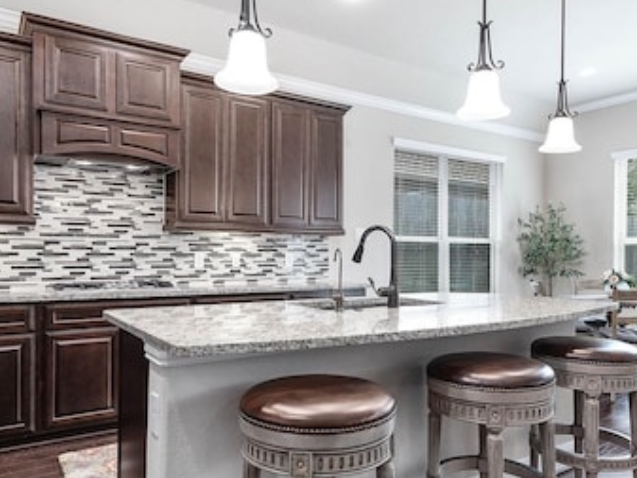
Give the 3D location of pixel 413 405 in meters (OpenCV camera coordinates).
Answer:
(0.40, 0.69, 2.14)

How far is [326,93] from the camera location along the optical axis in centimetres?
493

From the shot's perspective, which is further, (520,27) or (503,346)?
(520,27)

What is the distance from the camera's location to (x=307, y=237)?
4.84m

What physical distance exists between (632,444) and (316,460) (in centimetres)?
160

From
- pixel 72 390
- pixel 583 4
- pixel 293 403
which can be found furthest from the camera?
pixel 583 4

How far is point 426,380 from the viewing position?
6.87 ft

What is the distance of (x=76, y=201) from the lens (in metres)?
3.85

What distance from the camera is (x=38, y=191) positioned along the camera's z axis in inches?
146

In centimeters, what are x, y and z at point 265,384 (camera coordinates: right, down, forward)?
(-15, 44, 160)

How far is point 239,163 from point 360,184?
133 cm

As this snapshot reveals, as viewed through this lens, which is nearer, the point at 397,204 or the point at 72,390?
the point at 72,390

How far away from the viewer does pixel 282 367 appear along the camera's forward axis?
182cm

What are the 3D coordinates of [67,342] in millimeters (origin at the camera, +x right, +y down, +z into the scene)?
(-1489, 627, 3275)

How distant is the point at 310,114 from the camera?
454 cm

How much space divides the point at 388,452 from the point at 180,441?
0.64m

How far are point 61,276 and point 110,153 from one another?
3.08 ft

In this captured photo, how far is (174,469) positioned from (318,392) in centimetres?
53

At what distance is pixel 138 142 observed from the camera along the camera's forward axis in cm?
369

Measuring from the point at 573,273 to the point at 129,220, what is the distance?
494 centimetres

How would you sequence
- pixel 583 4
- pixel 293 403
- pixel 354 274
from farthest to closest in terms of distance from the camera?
pixel 354 274 > pixel 583 4 > pixel 293 403

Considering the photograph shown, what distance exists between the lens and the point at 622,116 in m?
5.93
